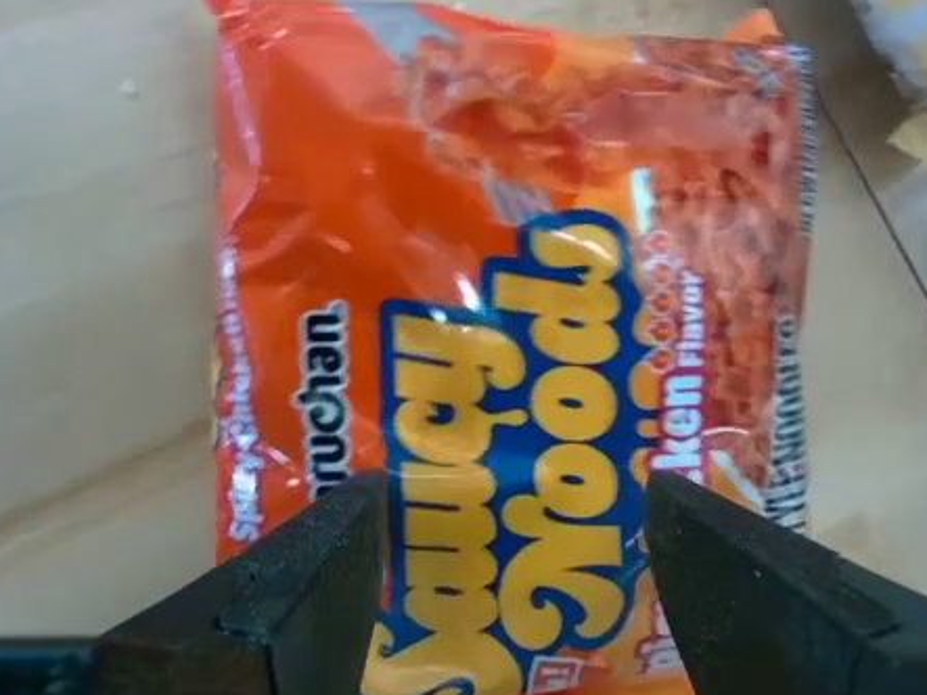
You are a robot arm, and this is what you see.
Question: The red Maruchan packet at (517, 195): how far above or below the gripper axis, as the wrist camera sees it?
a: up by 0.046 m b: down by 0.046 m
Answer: a

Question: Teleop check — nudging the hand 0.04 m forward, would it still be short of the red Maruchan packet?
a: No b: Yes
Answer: a

